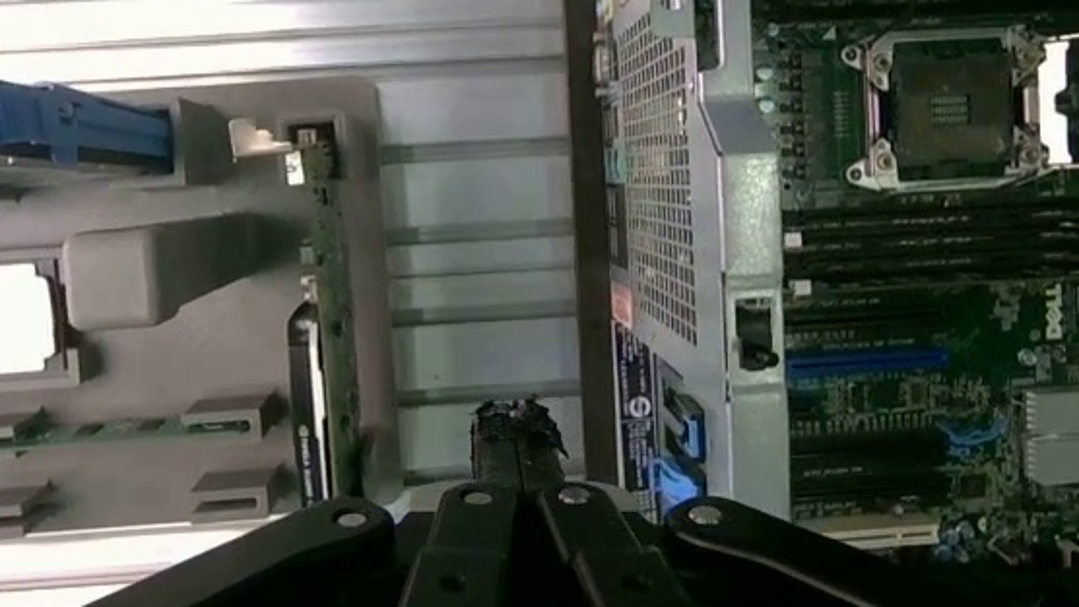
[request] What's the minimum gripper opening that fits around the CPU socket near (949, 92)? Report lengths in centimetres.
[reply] roughly 8.2 centimetres
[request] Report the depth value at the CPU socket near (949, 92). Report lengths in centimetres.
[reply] roughly 35.6 centimetres
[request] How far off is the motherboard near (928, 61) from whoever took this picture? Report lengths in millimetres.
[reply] roughly 355 millimetres
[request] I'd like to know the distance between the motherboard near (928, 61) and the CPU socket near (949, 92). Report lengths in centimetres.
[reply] roughly 1.8 centimetres
